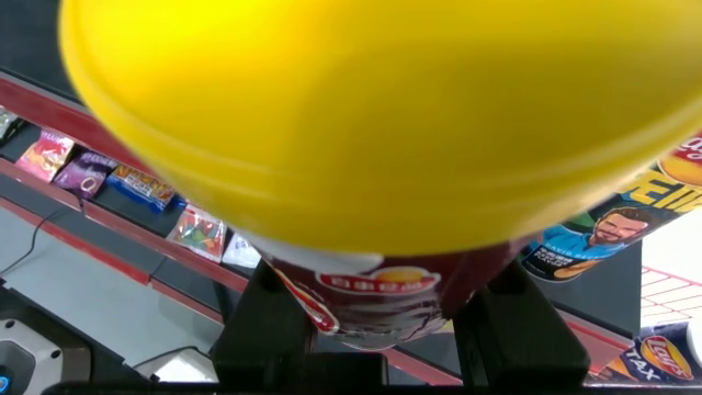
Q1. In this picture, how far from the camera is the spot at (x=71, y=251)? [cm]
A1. 120.8

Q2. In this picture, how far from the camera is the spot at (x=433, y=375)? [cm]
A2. 63.1

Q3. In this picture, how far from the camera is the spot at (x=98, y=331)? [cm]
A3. 109.2

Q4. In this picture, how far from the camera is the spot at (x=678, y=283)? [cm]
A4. 48.7

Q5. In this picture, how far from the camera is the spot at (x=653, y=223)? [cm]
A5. 19.0

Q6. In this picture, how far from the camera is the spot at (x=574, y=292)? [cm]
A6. 27.4

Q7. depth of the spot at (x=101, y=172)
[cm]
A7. 80.1

